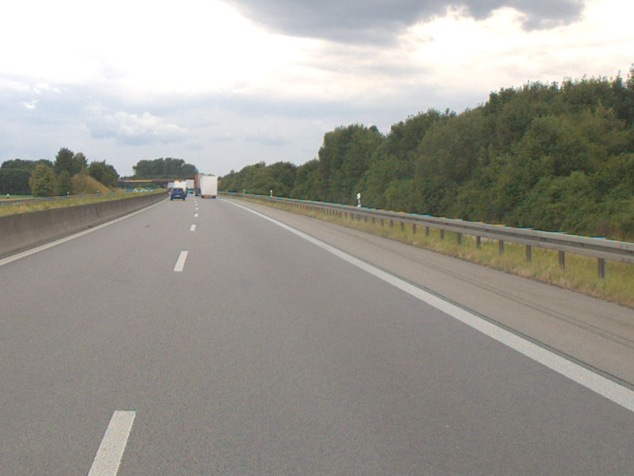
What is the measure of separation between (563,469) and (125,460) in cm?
243

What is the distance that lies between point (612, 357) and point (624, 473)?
4082mm

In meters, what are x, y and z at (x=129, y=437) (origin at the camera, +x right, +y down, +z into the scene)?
(-1.14, 1.16, 6.29)

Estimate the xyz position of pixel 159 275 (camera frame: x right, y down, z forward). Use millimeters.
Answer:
(-2676, 614, 17475)

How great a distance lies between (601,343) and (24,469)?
6.78 metres

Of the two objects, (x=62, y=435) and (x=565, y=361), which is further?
(x=565, y=361)

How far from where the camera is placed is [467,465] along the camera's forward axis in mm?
5883

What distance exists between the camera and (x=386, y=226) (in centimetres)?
3563

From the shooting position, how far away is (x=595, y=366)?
30.3ft

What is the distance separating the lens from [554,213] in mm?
77790

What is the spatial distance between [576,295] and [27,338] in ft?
27.5

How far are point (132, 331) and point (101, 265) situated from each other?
8.98 meters

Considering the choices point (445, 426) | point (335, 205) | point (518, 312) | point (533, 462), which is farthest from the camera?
point (335, 205)

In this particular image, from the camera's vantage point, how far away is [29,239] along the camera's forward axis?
83.6ft

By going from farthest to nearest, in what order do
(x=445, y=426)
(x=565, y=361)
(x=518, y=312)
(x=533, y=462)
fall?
(x=518, y=312), (x=565, y=361), (x=445, y=426), (x=533, y=462)

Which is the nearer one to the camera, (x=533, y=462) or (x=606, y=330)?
(x=533, y=462)

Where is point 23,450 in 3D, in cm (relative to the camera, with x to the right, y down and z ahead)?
(-168, 117, 588)

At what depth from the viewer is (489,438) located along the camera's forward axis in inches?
256

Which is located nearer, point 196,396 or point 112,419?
point 112,419

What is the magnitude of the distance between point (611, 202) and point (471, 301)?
56760 millimetres

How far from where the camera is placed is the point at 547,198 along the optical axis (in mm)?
80828

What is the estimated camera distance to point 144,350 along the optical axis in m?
9.70

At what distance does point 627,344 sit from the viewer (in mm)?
10613
